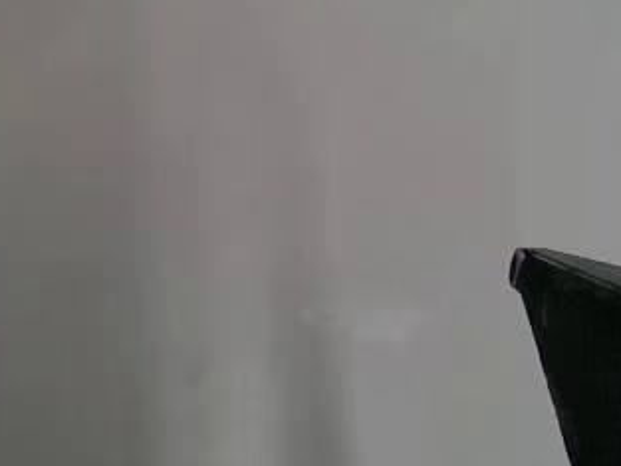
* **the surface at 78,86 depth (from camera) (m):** 0.20
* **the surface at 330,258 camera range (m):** 0.20
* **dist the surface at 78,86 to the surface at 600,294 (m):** 0.15
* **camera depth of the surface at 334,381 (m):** 0.19
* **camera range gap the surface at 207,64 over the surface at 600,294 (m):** 0.12
